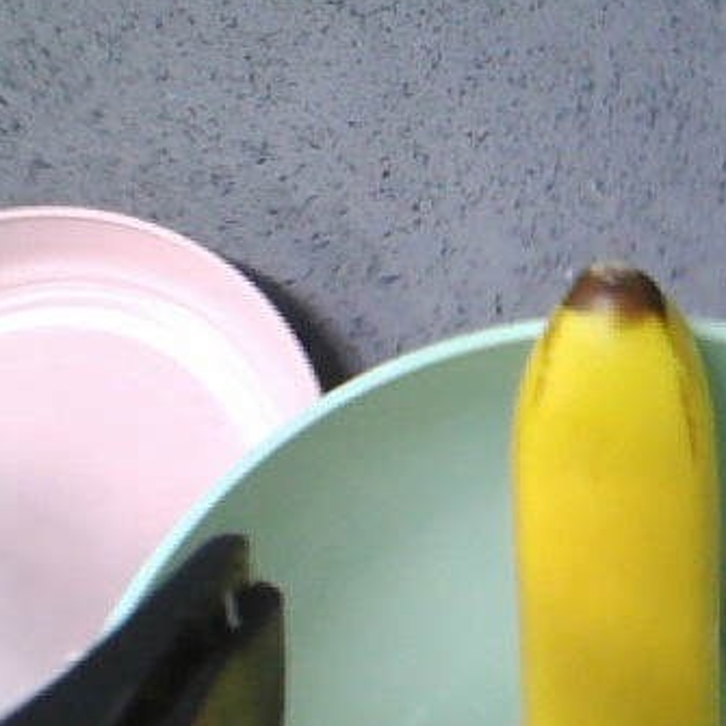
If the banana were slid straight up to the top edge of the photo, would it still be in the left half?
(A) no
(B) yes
(A)
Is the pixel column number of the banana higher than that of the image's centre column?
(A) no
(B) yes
(B)
